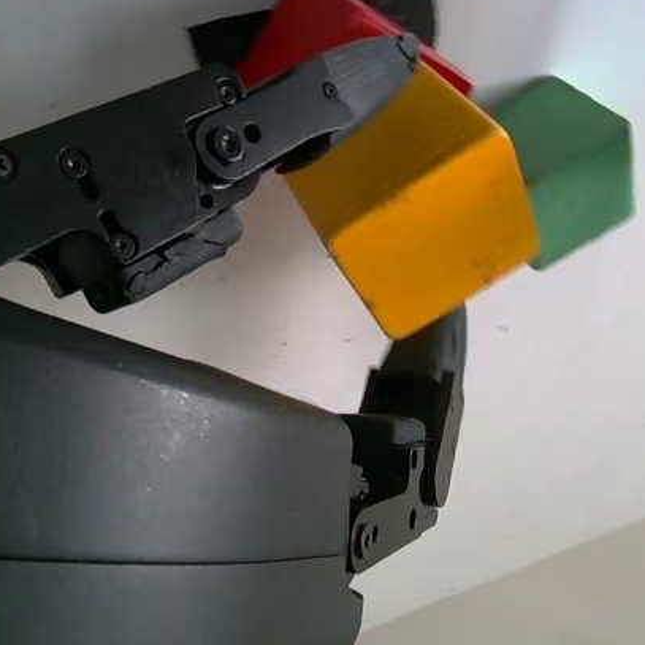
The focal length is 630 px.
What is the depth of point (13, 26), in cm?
17.0
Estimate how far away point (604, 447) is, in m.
0.43
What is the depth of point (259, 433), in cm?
7.8
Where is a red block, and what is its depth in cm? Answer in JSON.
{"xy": [316, 18], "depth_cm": 16.7}
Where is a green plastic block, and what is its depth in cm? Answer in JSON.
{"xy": [574, 145], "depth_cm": 20.5}
